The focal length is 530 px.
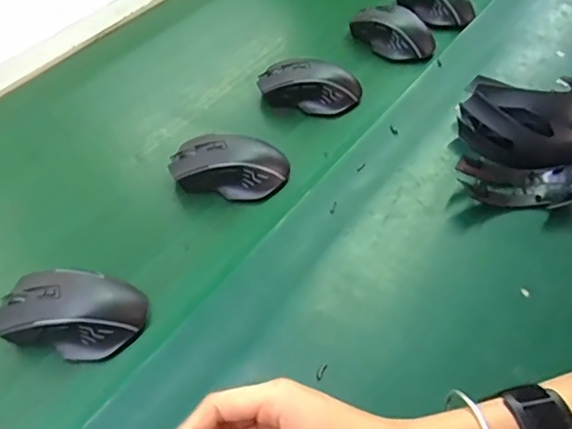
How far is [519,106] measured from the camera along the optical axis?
51.7cm

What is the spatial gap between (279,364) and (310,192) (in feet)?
0.610

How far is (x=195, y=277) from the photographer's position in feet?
1.498

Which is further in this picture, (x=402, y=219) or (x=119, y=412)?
(x=402, y=219)

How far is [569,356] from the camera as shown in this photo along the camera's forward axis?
40.7cm

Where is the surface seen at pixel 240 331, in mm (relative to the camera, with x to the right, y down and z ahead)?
(-36, 93, 416)

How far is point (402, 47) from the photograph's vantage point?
66.6 cm

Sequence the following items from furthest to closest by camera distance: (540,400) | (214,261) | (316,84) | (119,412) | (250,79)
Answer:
(250,79) → (316,84) → (214,261) → (119,412) → (540,400)

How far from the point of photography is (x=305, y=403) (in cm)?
28.9

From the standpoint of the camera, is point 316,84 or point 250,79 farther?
point 250,79

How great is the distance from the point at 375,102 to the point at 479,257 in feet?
0.816

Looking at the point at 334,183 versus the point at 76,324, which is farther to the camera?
the point at 334,183

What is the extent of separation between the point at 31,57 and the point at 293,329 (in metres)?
0.522

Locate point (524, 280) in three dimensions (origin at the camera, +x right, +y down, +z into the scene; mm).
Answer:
(200, 55, 449)

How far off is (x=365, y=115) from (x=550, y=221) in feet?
0.742

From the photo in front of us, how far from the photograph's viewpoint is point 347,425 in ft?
0.941

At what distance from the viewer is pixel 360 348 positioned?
414 mm

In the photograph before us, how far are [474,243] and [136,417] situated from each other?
0.312 m

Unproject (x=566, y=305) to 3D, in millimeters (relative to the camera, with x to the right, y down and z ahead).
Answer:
(228, 74, 435)

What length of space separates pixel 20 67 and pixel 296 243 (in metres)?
0.458

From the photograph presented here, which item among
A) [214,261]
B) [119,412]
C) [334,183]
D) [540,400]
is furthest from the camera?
[334,183]

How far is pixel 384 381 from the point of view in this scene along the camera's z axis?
0.399 meters

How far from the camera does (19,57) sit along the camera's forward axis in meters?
0.683
